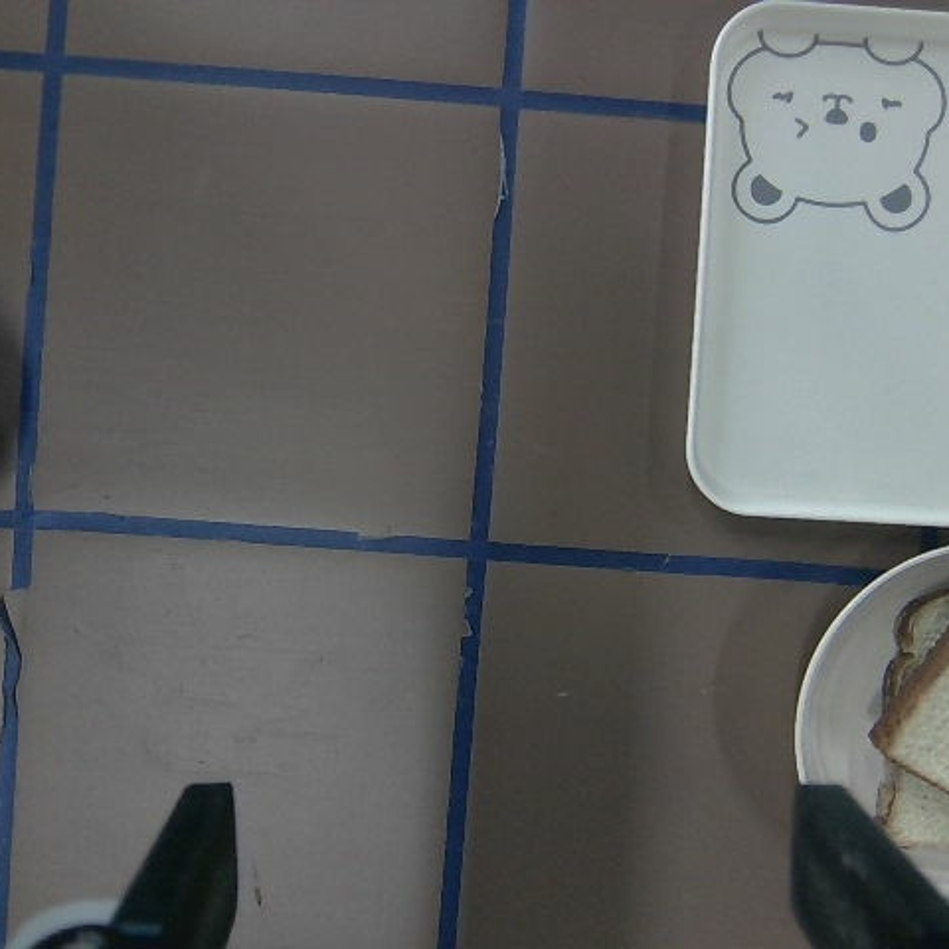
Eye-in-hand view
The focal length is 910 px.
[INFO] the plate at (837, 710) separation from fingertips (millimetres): 388
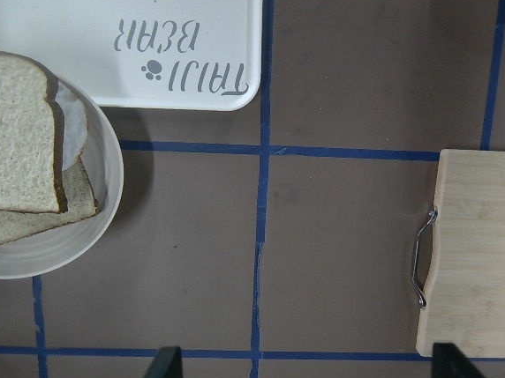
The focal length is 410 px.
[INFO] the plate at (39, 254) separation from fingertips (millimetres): 373
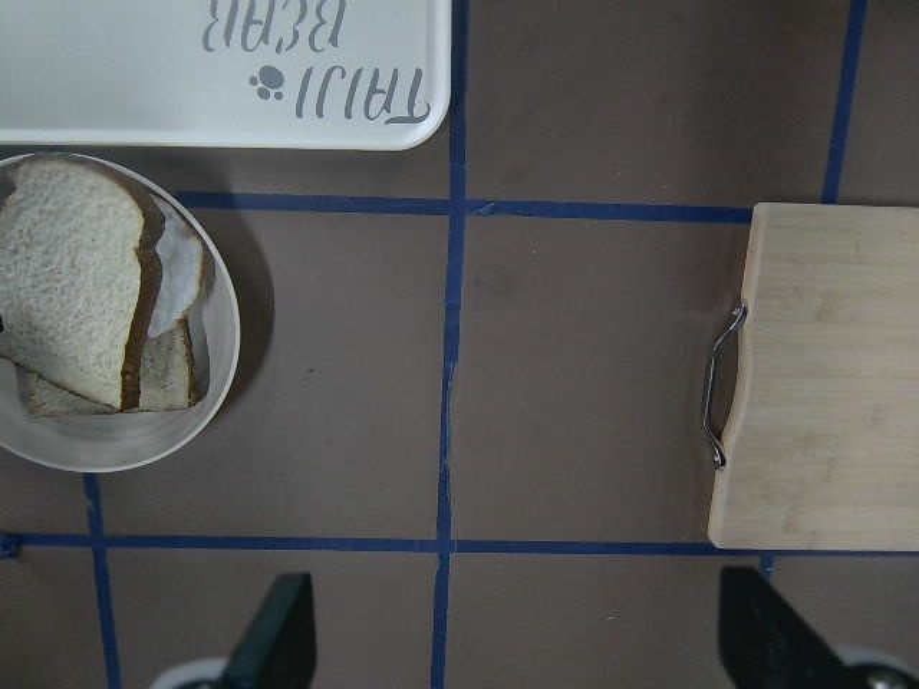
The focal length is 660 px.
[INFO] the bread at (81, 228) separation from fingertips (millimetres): 347
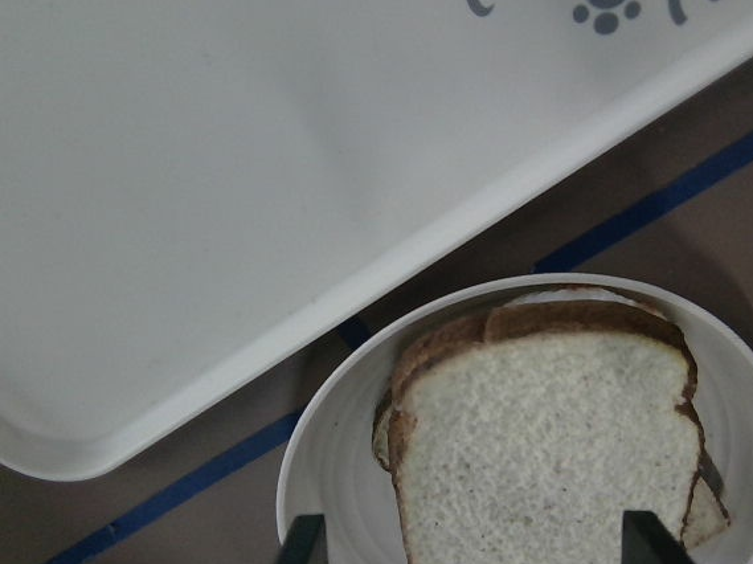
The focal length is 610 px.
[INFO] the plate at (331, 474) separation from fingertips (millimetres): 97
